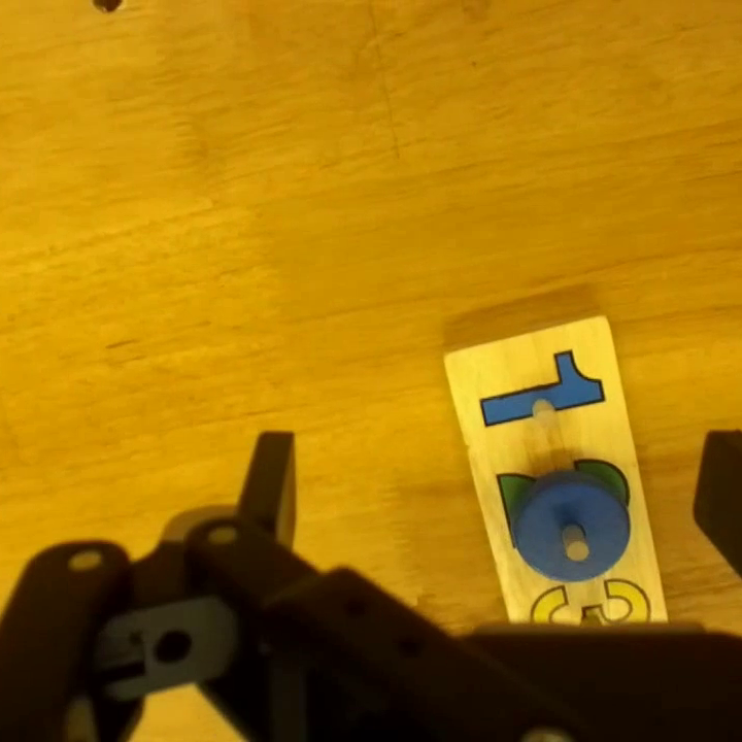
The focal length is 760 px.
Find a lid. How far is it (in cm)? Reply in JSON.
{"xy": [546, 527], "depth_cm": 24.6}
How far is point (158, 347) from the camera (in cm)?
26.2
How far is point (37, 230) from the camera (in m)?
0.26
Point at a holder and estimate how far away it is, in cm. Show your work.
Location: (495, 363)
Opposite edges: (475, 489), (636, 458)
Size in the image = √((636 - 475)² + (489 - 458)²) = 164 px
Physical size ≈ 5.4 cm
Distance = focal length × physical size / size in the image = 760 × 5.4 / 164 = 25.0 cm
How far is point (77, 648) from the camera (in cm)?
8.8
